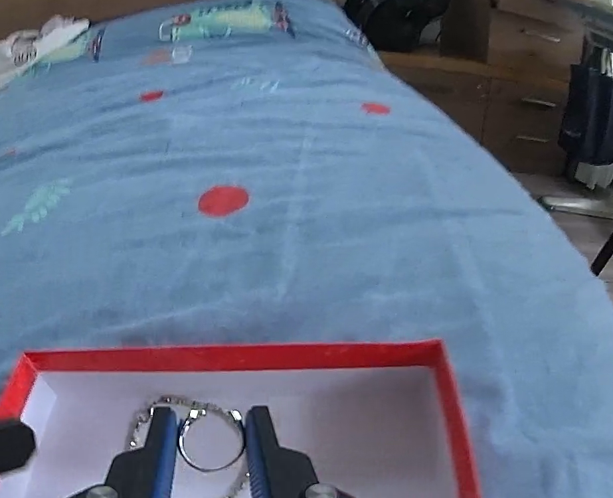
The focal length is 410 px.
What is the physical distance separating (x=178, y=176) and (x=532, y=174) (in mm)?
1566

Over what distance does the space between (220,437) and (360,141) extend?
0.352m

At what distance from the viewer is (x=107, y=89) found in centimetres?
68.4

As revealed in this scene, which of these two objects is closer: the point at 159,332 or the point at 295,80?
the point at 159,332

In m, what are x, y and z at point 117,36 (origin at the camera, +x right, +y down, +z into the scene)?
(-0.520, -0.675, 1.028)

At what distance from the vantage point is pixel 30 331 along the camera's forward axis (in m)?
0.218

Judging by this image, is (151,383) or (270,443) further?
(151,383)

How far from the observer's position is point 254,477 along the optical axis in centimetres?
8.8

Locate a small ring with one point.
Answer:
(210, 446)

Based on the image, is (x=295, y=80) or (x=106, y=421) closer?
(x=106, y=421)

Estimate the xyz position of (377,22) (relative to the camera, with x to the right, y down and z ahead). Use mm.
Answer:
(280, -768, 1230)

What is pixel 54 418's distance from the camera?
172 mm

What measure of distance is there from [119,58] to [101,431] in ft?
3.430

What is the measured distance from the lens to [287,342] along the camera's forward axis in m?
0.213

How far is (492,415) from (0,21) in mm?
1952

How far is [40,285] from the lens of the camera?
254 millimetres

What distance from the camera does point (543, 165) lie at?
145.6 centimetres

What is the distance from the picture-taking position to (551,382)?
19.5 centimetres
